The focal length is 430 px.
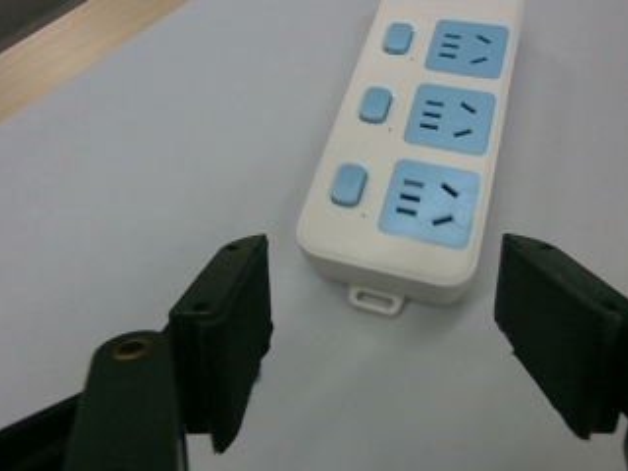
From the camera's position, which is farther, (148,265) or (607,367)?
(148,265)

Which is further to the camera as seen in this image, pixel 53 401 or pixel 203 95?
pixel 203 95

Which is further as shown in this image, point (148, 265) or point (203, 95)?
point (203, 95)

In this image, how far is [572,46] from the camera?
0.755 ft

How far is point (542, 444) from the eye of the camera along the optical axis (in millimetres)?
150

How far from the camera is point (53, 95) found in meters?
0.274

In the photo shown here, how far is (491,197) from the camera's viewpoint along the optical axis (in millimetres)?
195

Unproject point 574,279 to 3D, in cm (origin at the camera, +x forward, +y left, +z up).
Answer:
(7.6, -4.9, -0.8)

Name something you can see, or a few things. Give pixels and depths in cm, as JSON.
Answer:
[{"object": "strip", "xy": [405, 148], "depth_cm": 17.7}]

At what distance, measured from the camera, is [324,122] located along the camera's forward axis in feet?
0.752

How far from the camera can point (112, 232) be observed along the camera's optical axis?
0.222 m

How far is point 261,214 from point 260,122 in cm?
5.8

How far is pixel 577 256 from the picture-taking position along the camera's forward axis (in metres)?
0.177

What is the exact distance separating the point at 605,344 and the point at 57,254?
0.234 meters

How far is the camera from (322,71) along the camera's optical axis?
0.807 ft

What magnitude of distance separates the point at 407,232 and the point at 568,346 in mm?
90

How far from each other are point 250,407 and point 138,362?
119mm

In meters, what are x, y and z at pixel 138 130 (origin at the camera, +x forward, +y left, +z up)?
(0.249, 0.098, 0.059)
